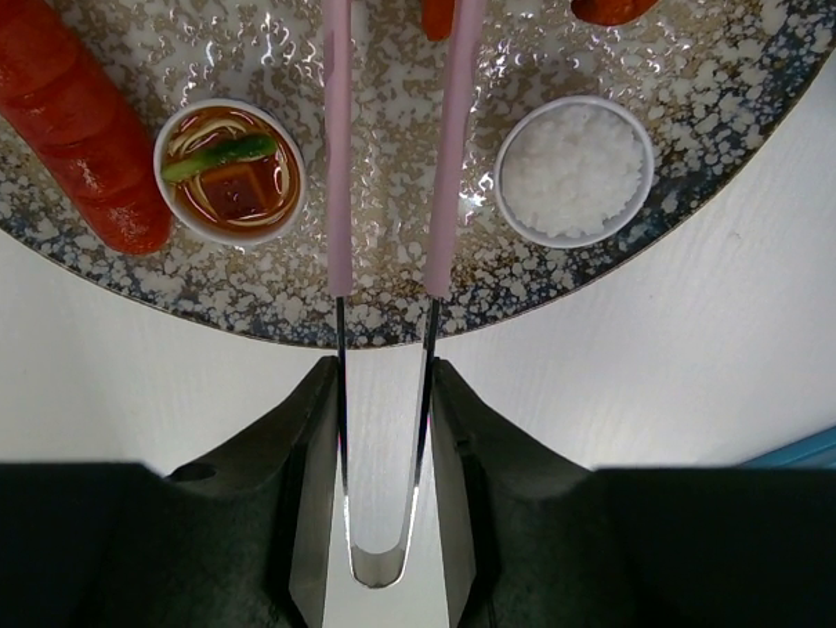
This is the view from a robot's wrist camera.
[request] Output the position of the white rice cup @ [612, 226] minus the position of the fingertips, along camera axes x right, y down, z forward, in centimeters.
[reply] [6.4, -4.1, 0.4]
[request] Work out the vector from the gripper's fingertips to the red sausage, giving x, y, z in centimeters along the camera axes x right, y down, z forward.
[reply] [-9.2, -8.1, -1.8]
